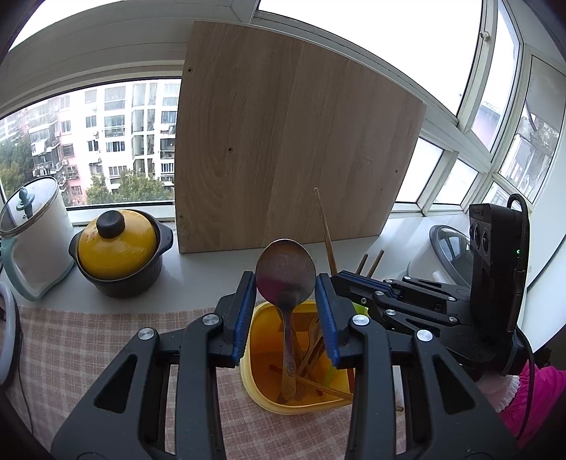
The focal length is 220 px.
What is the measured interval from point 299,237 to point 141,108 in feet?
1.440

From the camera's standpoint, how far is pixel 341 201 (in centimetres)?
48.2

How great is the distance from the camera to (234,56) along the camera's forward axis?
9.53 inches

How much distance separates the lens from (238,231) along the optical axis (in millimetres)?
421

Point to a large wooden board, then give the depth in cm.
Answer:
(283,142), 35.3 cm

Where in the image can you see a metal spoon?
(286, 274)

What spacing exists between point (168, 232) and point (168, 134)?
8.10 inches

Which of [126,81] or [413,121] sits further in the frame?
[413,121]

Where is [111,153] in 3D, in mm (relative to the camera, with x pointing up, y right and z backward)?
(148, -362, -335)

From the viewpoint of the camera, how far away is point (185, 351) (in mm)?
59

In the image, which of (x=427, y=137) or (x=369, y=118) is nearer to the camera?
(x=369, y=118)

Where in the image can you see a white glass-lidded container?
[35, 226]

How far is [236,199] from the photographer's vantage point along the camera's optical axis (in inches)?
14.95

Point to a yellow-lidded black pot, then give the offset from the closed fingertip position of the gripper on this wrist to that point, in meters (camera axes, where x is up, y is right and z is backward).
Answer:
[119, 248], offset (-0.001, -0.240, -0.118)

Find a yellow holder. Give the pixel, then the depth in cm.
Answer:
[269,389], 24.0 cm

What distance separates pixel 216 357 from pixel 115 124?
1.513 feet

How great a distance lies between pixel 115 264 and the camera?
0.237 metres

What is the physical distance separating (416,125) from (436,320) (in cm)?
51.7

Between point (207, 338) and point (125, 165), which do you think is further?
point (125, 165)

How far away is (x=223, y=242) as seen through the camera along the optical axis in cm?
42.1

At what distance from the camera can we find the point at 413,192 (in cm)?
82.7

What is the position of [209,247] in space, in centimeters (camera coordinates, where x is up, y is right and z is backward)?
(-4.8, -14.7, -41.5)
